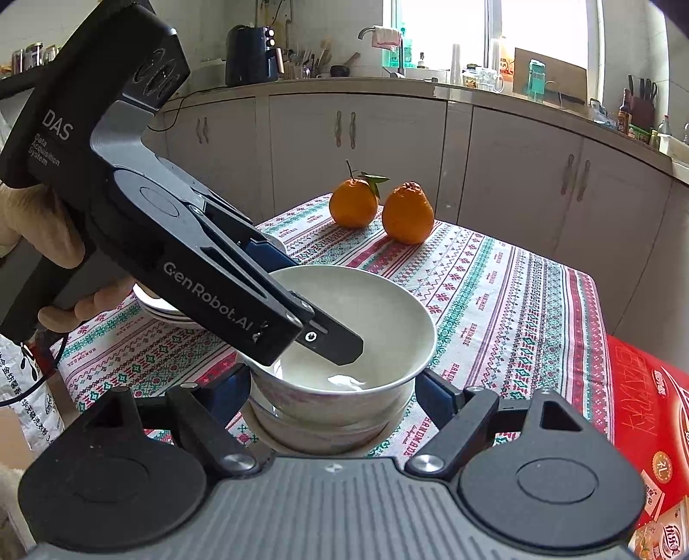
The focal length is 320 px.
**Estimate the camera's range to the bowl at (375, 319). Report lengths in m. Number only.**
0.190

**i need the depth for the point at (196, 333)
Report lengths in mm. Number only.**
310

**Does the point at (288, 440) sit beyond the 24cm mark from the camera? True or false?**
false

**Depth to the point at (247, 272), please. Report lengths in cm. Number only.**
11.4

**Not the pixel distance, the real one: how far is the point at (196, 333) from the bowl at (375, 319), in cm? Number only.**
20.7

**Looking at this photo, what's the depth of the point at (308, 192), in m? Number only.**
1.324

